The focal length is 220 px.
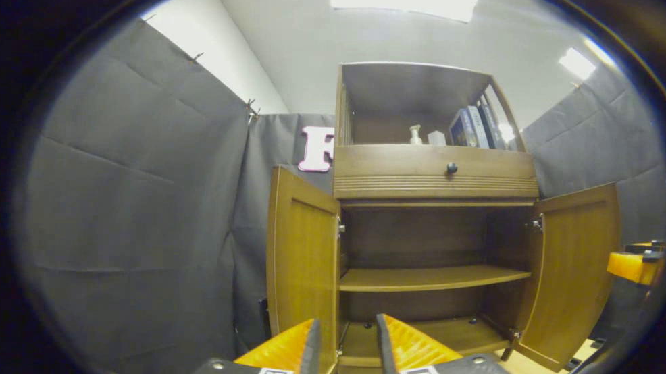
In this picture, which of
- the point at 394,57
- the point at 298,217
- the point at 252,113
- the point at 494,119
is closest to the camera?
the point at 298,217

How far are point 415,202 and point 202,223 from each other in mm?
875

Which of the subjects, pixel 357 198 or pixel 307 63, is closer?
pixel 357 198

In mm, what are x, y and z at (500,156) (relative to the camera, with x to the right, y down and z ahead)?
(479, -118, 483)

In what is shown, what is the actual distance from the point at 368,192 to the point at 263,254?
2.545ft

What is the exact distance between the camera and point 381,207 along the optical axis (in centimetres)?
51.2

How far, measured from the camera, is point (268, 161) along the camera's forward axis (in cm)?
124.8

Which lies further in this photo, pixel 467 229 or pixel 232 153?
pixel 232 153

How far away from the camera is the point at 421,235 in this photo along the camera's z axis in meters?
0.756

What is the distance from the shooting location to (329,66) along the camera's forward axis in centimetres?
226.3

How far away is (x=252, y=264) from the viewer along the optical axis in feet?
3.267

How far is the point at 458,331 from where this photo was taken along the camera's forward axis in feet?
1.740

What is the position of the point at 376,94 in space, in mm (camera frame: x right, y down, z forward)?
(188, -483, 887)

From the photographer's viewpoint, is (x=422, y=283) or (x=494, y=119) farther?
(x=494, y=119)

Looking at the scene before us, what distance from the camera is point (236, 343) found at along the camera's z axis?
785 mm

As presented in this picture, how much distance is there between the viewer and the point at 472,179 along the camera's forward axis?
477 mm

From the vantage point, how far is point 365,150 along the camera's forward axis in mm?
560

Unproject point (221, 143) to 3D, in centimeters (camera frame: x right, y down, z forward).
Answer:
(-60.8, -28.4, 105.8)

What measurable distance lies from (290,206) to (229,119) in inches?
45.32

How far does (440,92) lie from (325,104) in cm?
243.7

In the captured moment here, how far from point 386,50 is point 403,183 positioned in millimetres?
2278

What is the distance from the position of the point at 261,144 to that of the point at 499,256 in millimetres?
1418

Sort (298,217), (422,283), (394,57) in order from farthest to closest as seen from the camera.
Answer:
(394,57) > (422,283) > (298,217)
